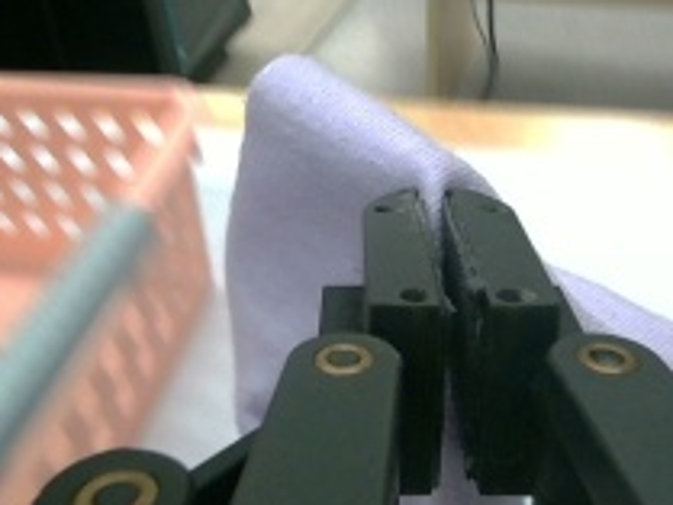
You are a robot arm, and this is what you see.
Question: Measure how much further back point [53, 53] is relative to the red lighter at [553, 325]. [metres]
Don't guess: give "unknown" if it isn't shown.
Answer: unknown

Question: How far back from the lens is point [465, 36] in metres?
Answer: 1.630 m

Question: Where in the image do you see the basket, and how far from the camera (in metres)? Don't guess: give "unknown" if it isn't shown.
Answer: [20, 146], 0.261 m

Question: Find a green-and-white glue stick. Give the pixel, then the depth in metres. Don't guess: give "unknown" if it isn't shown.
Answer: unknown

